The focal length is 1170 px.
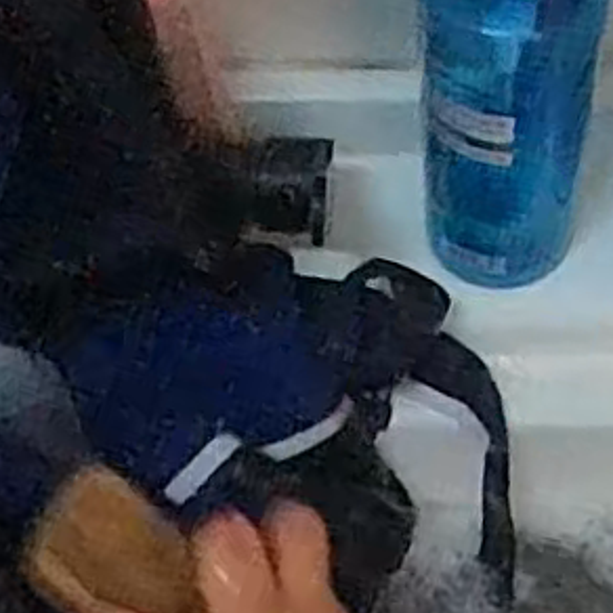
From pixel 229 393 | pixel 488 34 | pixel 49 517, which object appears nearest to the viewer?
pixel 49 517

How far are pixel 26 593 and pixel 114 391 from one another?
13.7cm

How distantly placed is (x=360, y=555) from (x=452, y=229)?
15.8 centimetres

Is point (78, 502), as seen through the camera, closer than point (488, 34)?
Yes

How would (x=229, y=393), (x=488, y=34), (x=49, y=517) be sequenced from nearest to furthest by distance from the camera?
(x=49, y=517)
(x=488, y=34)
(x=229, y=393)

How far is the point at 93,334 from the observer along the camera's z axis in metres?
0.479

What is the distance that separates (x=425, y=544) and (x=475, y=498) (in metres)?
0.033

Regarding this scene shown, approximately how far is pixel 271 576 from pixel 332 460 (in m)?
0.159

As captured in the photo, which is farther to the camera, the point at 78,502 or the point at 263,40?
the point at 263,40

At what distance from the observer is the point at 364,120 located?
0.577 meters

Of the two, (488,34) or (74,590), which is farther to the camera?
(488,34)

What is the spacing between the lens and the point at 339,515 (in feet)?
1.795

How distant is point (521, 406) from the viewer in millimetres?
568

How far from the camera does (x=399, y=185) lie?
0.583 metres

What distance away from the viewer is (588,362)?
0.555m

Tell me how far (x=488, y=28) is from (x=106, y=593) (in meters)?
0.240

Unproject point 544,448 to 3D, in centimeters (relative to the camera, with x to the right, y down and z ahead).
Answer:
(11.6, 6.9, 57.1)

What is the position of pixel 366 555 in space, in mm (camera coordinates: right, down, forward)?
(28, 116, 554)

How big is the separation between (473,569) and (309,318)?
6.03 inches

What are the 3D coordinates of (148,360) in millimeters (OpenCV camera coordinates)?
(-65, 22, 488)

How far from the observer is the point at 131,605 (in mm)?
366

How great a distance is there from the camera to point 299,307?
1.685 ft

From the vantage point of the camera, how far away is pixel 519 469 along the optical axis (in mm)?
577
